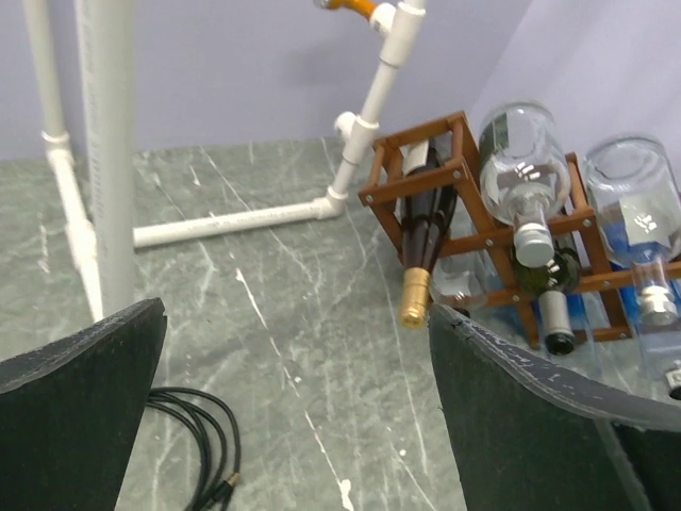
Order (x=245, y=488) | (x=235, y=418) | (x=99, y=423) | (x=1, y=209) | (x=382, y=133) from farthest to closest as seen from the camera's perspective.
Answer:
1. (x=382, y=133)
2. (x=1, y=209)
3. (x=235, y=418)
4. (x=245, y=488)
5. (x=99, y=423)

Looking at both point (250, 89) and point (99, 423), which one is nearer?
point (99, 423)

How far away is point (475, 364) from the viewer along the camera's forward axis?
10.7 centimetres

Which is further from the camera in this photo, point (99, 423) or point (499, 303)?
point (499, 303)

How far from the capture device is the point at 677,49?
2.393 feet

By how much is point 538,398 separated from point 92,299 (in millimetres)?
521

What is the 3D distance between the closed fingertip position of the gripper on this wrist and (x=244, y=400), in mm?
389

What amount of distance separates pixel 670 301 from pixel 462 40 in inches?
24.33

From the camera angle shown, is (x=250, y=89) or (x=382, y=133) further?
(x=382, y=133)

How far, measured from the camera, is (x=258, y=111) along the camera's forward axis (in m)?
0.787

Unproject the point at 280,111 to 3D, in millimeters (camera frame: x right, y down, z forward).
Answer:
(-108, -255, 811)

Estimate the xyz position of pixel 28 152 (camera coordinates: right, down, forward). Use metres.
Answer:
(-0.452, -0.149, 0.634)

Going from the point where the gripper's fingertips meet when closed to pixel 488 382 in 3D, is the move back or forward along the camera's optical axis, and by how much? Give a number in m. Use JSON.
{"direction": "back", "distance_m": 0.049}

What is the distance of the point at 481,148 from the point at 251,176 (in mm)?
376

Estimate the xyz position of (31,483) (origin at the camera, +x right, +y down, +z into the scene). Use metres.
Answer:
(-0.055, 0.040, 0.077)

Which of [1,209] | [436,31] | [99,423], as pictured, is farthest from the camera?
[436,31]

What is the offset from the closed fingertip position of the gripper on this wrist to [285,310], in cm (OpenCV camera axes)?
(-5.7, 5.3, 44.9)

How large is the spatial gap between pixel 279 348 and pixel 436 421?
20.8 cm

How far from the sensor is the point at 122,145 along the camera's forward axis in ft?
0.832

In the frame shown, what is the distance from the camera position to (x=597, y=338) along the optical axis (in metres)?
0.644

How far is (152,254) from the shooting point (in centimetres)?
59.3

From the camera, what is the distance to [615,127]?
2.686ft

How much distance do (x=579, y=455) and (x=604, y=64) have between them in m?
0.930

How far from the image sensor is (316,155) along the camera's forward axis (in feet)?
2.792

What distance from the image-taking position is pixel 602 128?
0.836 metres

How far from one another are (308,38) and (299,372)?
20.57 inches

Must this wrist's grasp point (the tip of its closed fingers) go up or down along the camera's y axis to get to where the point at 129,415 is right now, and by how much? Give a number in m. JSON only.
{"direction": "down", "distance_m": 0.025}
